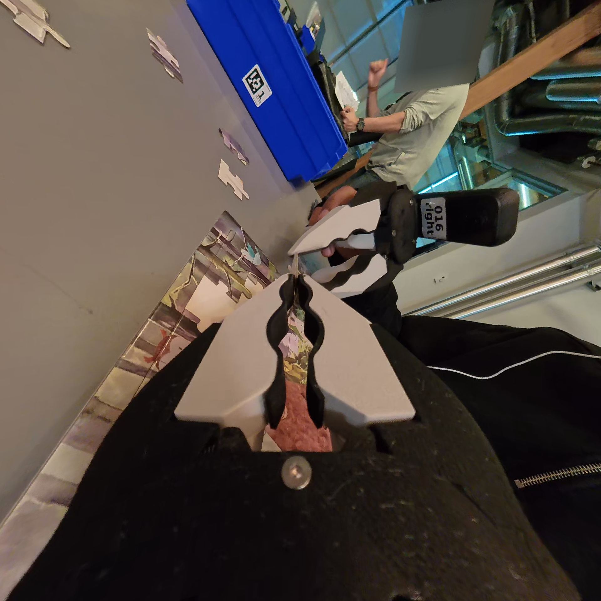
proximity winner pixel (292, 104) vs pixel (534, 89) - Pixel (292, 104).
farther item, pixel (567, 88) vs pixel (22, 397) - Pixel (567, 88).
depth to pixel (272, 24) - 33.2 cm.
